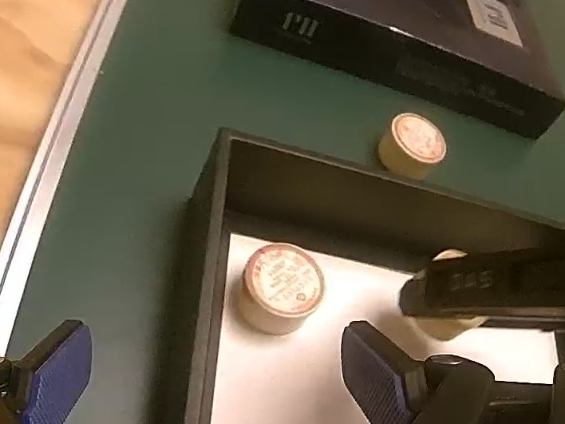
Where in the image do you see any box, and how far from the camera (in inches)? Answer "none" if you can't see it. (201, 250), 9.9 inches
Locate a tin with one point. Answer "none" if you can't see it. (281, 287)
